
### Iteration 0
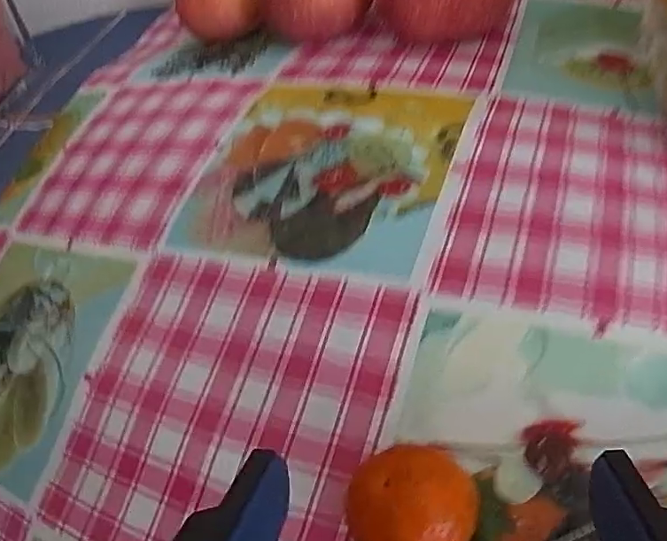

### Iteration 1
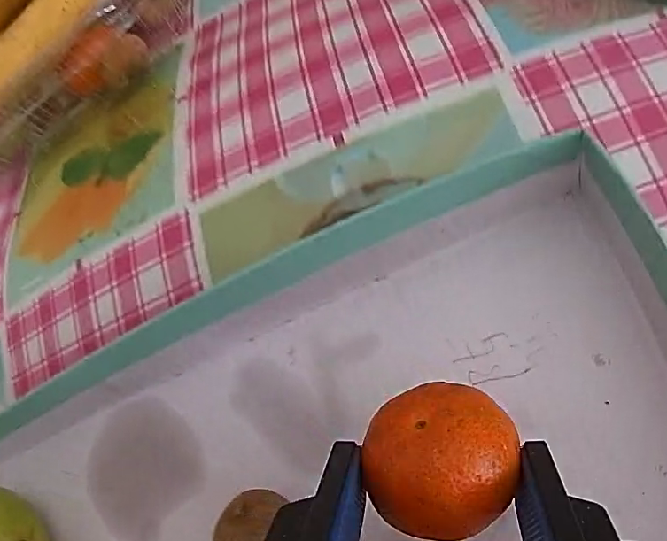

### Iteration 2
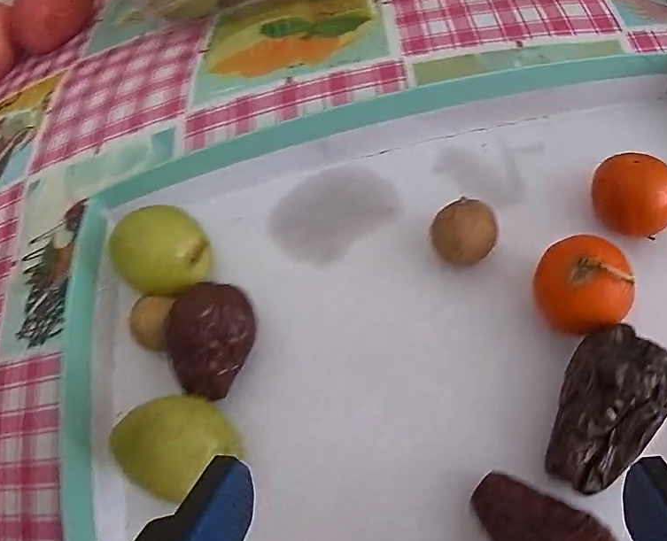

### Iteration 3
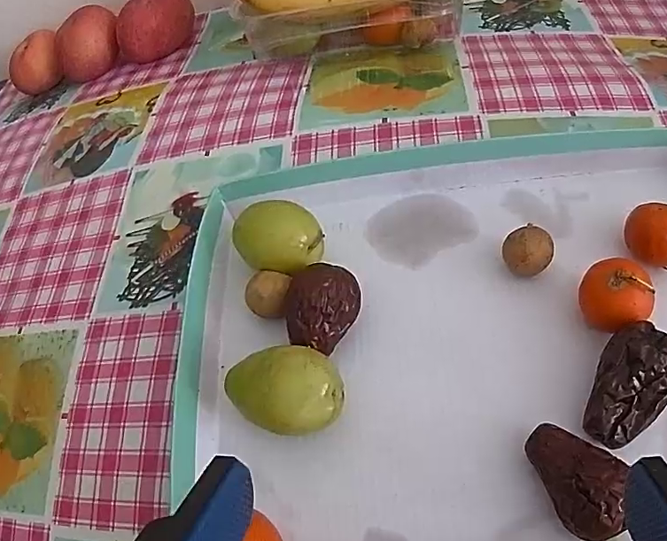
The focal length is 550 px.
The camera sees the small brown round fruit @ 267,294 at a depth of 10.4 inches.
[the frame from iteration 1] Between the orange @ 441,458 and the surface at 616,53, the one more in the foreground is the orange @ 441,458.
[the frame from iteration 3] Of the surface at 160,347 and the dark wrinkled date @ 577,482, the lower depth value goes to the dark wrinkled date @ 577,482.
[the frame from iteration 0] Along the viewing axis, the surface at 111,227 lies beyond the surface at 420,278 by 2.6 inches.
